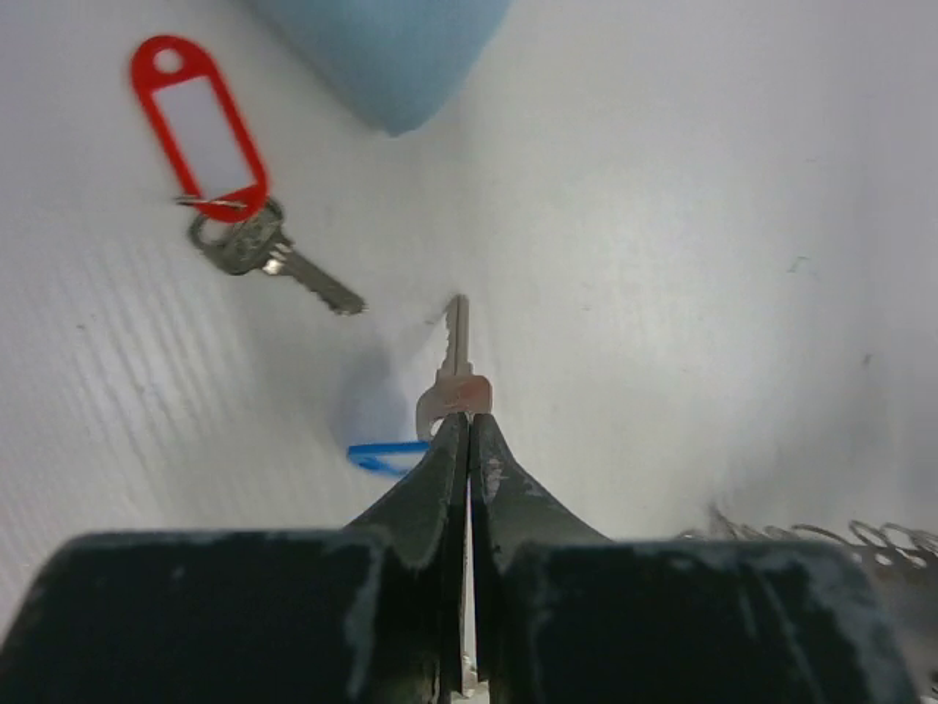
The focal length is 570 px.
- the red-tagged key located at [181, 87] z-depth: 5.8 in
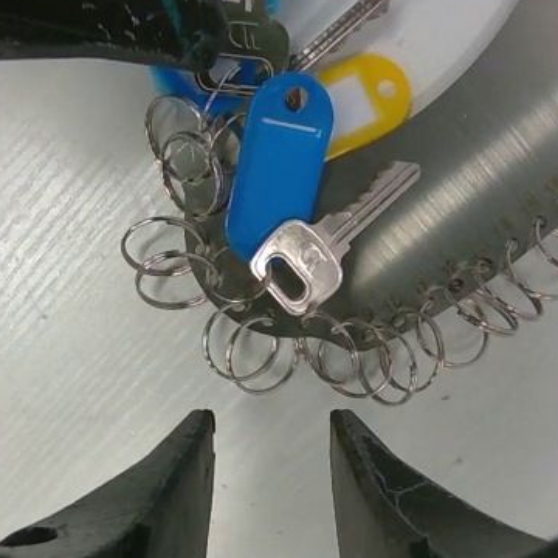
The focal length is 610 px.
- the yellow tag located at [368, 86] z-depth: 6.3 in
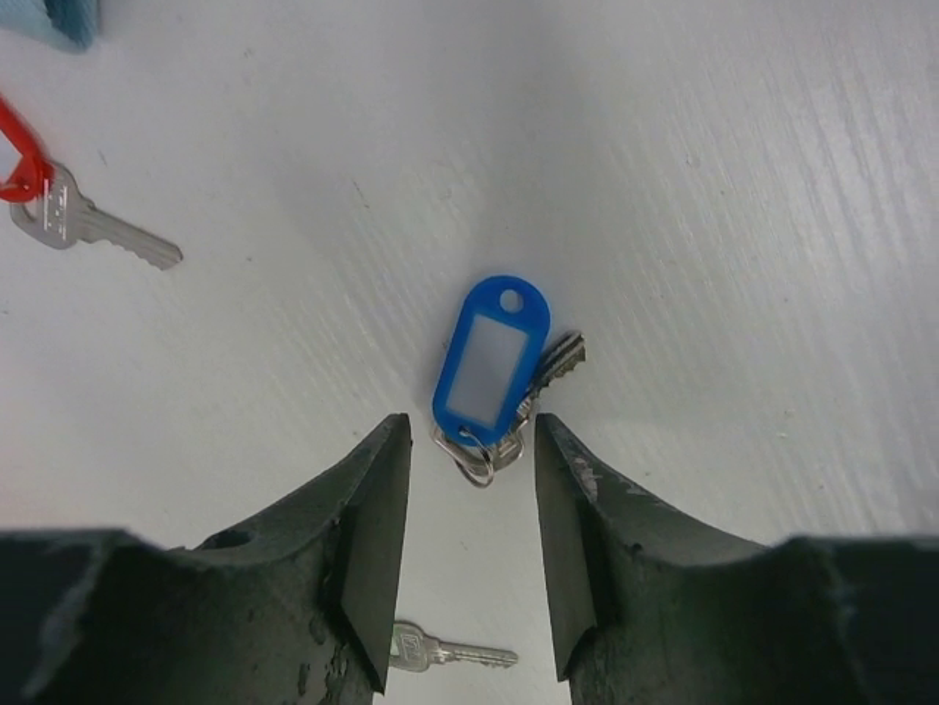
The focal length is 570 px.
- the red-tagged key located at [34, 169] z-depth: 6.0 in
